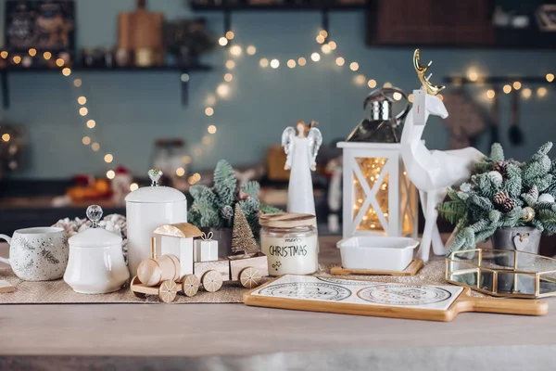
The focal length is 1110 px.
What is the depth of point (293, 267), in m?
1.878
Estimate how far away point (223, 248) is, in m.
1.960
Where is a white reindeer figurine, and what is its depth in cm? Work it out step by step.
Location: (433, 162)
Edge pixels: (418, 49), (438, 253)
Apparent size = sqrt((438 - 418)**2 + (253 - 49)**2) = 205 px
Physical size ~ 37.5 cm
Distance = focal length * physical size / apparent size = 1110 * 37.5 / 205 = 203.0 cm
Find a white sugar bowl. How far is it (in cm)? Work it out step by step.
Location: (95, 259)
Edge pixels: (95, 205), (96, 293)
Apparent size = sqrt((96 - 95)**2 + (293 - 205)**2) = 88 px
Physical size ~ 14.1 cm
Distance = focal length * physical size / apparent size = 1110 * 14.1 / 88 = 177.9 cm
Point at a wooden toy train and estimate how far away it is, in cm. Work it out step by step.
Location: (191, 265)
Edge pixels: (139, 265), (267, 265)
Apparent size = 267 - 139 = 128 px
Physical size ~ 20.4 cm
Distance = focal length * physical size / apparent size = 1110 * 20.4 / 128 = 176.9 cm
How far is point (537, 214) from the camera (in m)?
1.906
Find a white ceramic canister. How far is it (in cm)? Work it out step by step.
Location: (150, 216)
Edge pixels: (130, 272), (161, 172)
Apparent size = sqrt((161 - 130)**2 + (272 - 172)**2) = 105 px
Physical size ~ 17.3 cm
Distance = focal length * physical size / apparent size = 1110 * 17.3 / 105 = 182.9 cm
